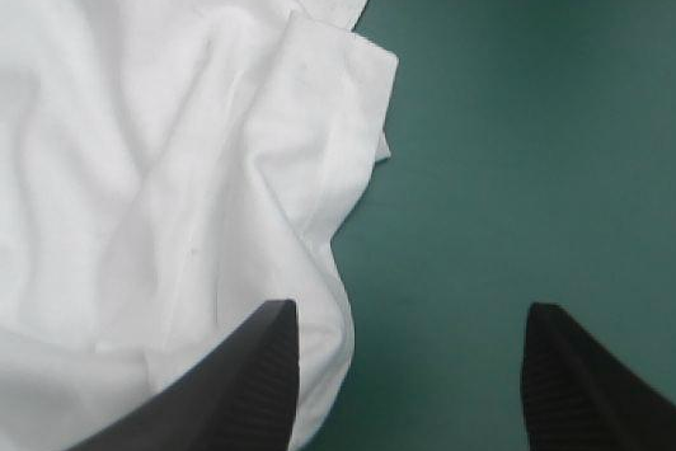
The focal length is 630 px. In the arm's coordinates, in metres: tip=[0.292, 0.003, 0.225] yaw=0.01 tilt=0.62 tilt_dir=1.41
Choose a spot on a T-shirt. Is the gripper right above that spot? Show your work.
T-shirt: pixel (193, 95)
Spot straight below the gripper: (363, 342)
Gap right in the image ≈ -0.077 m
Gap up in the image ≈ 0.102 m
Image right, in the arm's axes = (cos(yaw), sin(yaw)) = (cos(0.01), sin(0.01)) = (1.000, 0.010)
Image up, in the arm's axes = (-sin(yaw), cos(yaw)) = (-0.010, 1.000)
Move = gap right × image right + gap up × image up = -0.077 × (1.000, 0.010) + 0.102 × (-0.010, 1.000) = (-0.078, 0.101) m
New position = tip + move = (0.292, 0.003) + (-0.078, 0.101) = (0.214, 0.104) m
Length of the move = √((-0.078)² + 0.101²) = 0.128 m
Lined up (within 0.02 m)? 0.128 ≥ 0.02, so no
